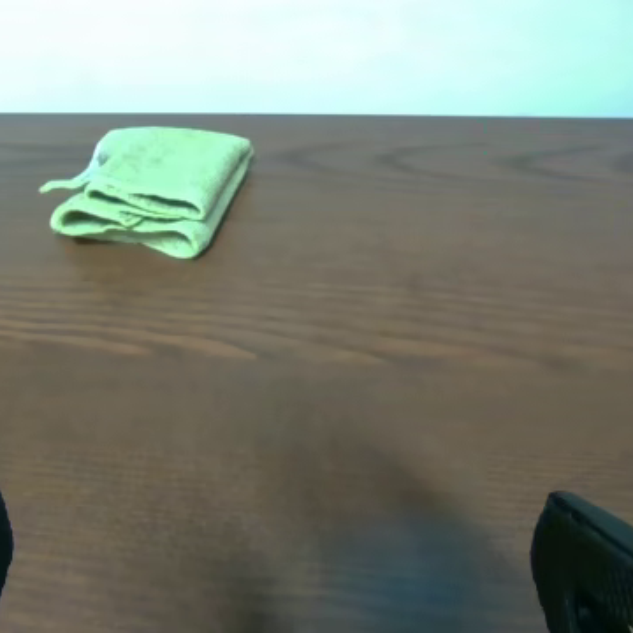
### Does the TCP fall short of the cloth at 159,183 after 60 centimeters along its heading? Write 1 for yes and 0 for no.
0

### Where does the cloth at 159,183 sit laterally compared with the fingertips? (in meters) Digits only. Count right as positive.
-0.075

